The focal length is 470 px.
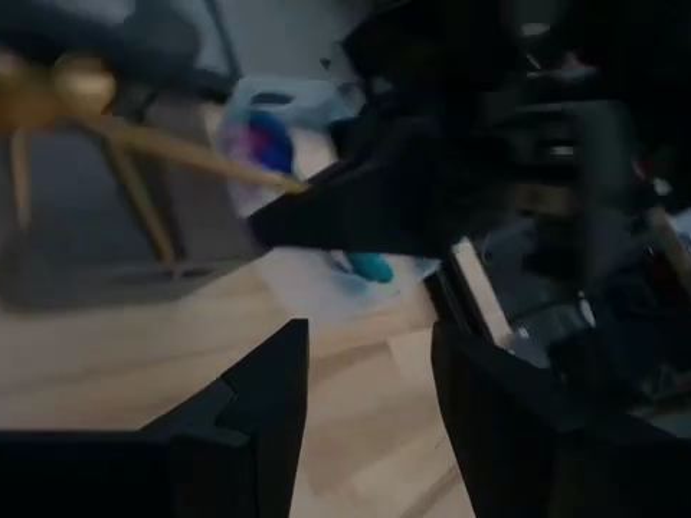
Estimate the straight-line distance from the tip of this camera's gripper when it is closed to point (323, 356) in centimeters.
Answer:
28.7

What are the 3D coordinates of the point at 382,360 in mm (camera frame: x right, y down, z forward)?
(35, 97, 444)

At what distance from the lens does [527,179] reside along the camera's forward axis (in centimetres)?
17.0

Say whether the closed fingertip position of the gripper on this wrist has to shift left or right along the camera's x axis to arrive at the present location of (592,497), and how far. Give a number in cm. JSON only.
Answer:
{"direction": "right", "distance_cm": 2.0}

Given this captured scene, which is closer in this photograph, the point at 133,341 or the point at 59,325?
the point at 59,325

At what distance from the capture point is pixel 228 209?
0.301m

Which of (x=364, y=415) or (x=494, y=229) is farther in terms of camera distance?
(x=364, y=415)

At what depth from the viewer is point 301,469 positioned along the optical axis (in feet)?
1.057

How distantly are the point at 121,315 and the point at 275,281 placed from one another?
0.444 feet

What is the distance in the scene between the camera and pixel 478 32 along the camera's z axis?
187 millimetres

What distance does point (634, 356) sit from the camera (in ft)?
1.427

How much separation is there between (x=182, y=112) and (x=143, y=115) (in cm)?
3.8

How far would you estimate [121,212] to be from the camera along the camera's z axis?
30.5 centimetres

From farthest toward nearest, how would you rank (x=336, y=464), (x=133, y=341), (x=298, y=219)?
(x=336, y=464), (x=133, y=341), (x=298, y=219)

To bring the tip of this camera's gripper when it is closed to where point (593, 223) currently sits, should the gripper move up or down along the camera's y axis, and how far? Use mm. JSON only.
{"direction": "up", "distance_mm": 31}

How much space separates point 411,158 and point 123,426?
0.679ft

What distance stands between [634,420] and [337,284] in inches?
15.18

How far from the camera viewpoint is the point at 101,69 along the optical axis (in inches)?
13.11

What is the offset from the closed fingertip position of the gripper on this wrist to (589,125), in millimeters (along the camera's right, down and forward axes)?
(64, -59, 27)

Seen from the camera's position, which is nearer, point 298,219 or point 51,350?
point 298,219

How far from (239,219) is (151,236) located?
0.228 ft

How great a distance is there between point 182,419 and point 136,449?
0.028 m

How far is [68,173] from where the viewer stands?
0.287 m

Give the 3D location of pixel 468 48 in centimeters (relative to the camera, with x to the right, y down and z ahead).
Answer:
(5.1, -8.7, 19.3)

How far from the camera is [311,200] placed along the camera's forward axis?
0.606 ft

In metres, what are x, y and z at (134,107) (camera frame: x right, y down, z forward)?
(-0.161, -0.116, 0.350)

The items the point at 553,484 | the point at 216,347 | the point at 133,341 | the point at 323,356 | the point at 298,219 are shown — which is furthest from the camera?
the point at 323,356
